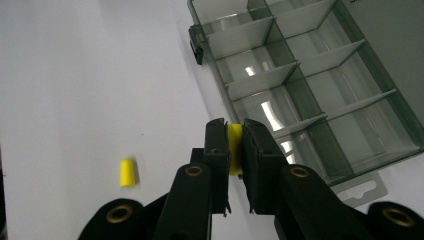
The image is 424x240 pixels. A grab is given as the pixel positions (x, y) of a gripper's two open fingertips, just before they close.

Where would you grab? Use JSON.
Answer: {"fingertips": [[110, 175], [147, 170]]}

